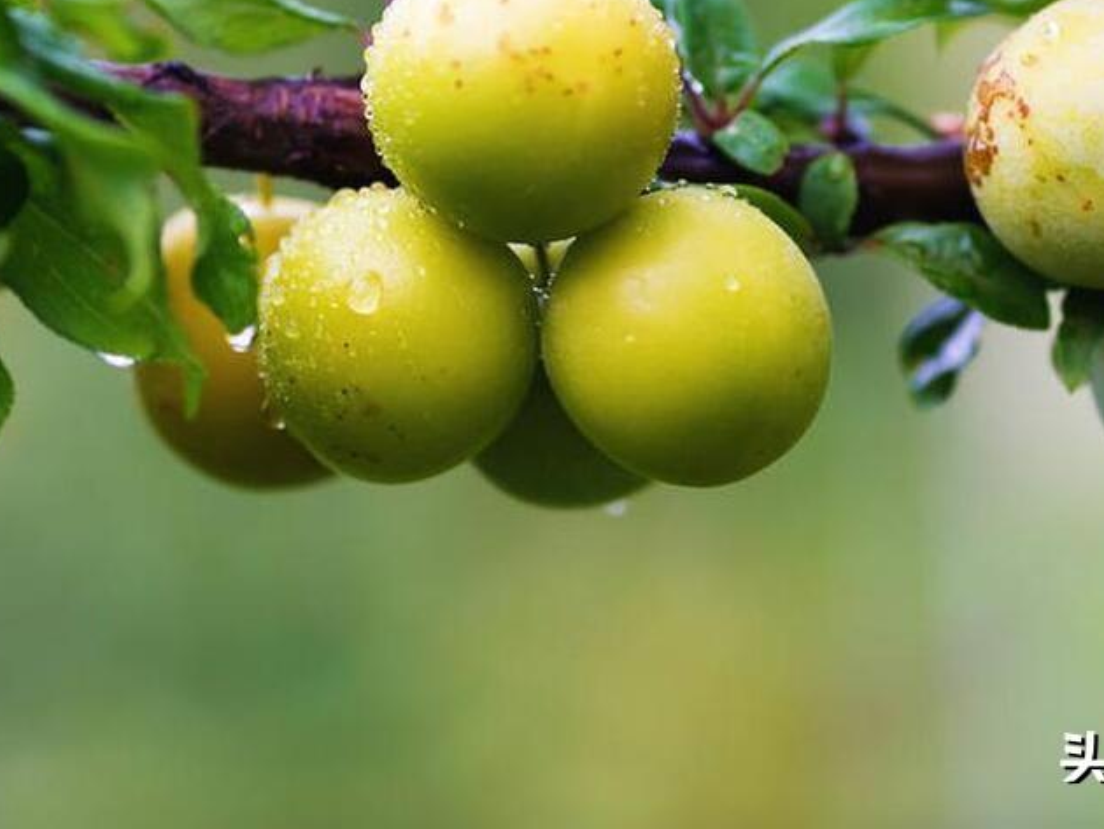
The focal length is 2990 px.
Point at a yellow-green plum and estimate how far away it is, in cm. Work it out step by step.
Position in the image: (523, 88)
Opposite edges: (367, 62), (673, 118)
Span in the image = sqrt((673 - 367)^2 + (118 - 62)^2) = 311 px
Actual span: about 3.2 cm
Distance = focal length * actual span / span in the image = 2990 * 3.2 / 311 = 30.8 cm
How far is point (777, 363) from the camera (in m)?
0.310
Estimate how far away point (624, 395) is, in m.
0.308
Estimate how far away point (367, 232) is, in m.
0.315
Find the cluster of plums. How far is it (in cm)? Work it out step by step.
Position in the image: (512, 269)
Opposite edges: (146, 388), (757, 211)
Span in the image = sqrt((757 - 146)^2 + (388 - 211)^2) = 636 px
Actual span: about 6.6 cm
Distance = focal length * actual span / span in the image = 2990 * 6.6 / 636 = 31.0 cm
